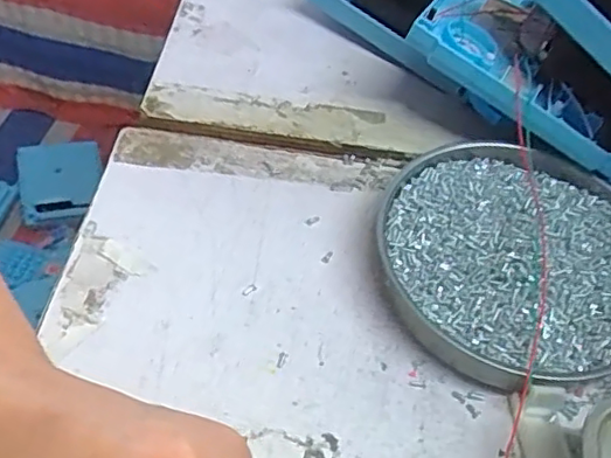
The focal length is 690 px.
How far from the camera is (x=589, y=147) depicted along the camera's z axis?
1.128ft

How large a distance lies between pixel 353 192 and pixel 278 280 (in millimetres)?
75

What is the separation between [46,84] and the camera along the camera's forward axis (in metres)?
1.306

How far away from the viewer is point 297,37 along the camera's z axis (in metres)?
0.434

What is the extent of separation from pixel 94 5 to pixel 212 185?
0.913m

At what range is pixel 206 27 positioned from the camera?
0.430m

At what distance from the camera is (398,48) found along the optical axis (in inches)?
16.40

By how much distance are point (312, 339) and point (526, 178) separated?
0.487ft

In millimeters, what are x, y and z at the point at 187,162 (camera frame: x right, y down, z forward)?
(-62, -35, 367)

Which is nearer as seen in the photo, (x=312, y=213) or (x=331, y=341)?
(x=331, y=341)

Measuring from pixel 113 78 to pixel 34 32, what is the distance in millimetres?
150

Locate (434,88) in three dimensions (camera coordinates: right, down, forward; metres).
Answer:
(0.078, -0.086, 0.414)

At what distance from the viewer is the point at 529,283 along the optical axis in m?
0.319

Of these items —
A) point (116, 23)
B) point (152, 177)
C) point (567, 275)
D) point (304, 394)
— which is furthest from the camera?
point (116, 23)

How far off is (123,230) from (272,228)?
0.072 meters

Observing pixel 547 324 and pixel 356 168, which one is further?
pixel 356 168

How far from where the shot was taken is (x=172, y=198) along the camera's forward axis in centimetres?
35.1

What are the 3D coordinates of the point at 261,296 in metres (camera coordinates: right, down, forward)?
(-0.020, 0.031, 0.316)

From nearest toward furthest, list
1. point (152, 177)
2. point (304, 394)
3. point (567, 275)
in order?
1. point (304, 394)
2. point (567, 275)
3. point (152, 177)

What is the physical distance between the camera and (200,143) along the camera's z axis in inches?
14.80

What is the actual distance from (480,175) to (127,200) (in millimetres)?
182

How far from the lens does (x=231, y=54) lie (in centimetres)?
41.6
